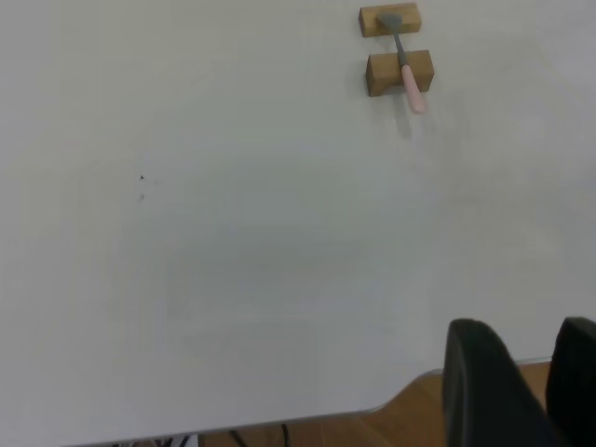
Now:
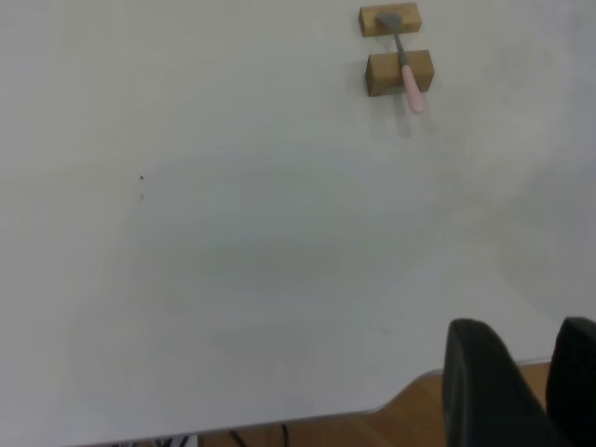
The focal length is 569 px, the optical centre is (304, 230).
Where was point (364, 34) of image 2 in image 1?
[364, 34]
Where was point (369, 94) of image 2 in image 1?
[369, 94]
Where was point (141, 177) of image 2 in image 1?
[141, 177]
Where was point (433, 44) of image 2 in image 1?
[433, 43]
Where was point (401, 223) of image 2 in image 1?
[402, 223]
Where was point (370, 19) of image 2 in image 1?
[370, 19]
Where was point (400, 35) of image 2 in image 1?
[400, 36]
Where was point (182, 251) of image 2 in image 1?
[182, 251]
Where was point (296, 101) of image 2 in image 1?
[296, 101]
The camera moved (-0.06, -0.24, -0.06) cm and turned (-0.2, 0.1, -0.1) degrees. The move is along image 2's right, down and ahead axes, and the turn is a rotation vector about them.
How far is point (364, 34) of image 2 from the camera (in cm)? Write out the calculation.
Match in image 1: (364, 34)
Lens distortion: small
Without the rotation = (364, 34) rotated by (0.2, -0.1, 0.1) degrees = (363, 32)
Disparity in y = 32 - 34 = -2 px, too small to triangulate
Depth ≈ 61.8 cm
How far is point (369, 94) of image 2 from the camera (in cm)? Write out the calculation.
Match in image 1: (369, 94)
Lens distortion: small
Without the rotation = (369, 94) rotated by (0.2, -0.1, 0.1) degrees = (368, 92)
Disparity in y = 92 - 94 = -2 px, too small to triangulate
Depth ≈ 58.5 cm
